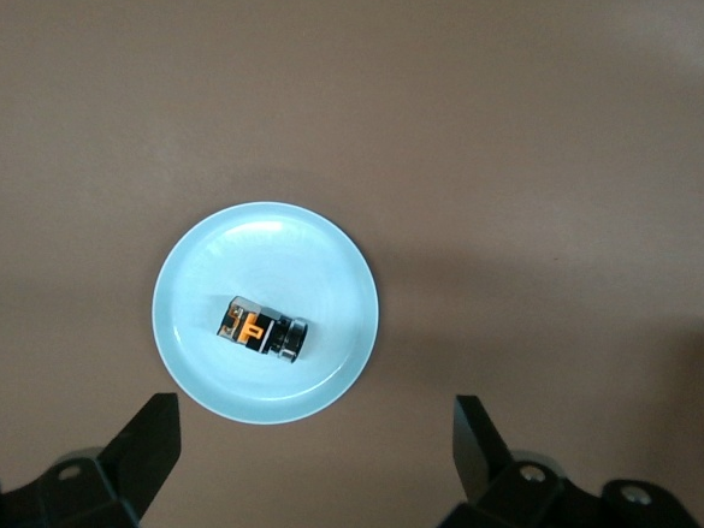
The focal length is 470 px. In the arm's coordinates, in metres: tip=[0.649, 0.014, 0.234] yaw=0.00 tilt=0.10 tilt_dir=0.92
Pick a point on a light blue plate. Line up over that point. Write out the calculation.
Light blue plate: at (278, 256)
Spot straight below the gripper: (317, 314)
Error right in the image ≈ -0.032 m
Error up in the image ≈ 0.050 m
Image right, in the arm's axes = (cos(yaw), sin(yaw)) = (cos(0.00), sin(0.00)) = (1.000, 0.000)
Image up, in the arm's axes = (-sin(yaw), cos(yaw)) = (0.000, 1.000)
Move = error right × image right + error up × image up = -0.032 × (1.000, 0.000) + 0.050 × (0.000, 1.000) = (-0.032, 0.050) m
Target = tip + move = (0.649, 0.014) + (-0.032, 0.050) = (0.617, 0.064) m
Length of the move = √((-0.032)² + 0.050²) = 0.059 m
Lined up already (within 0.02 m)? 0.059 ≥ 0.02, so no
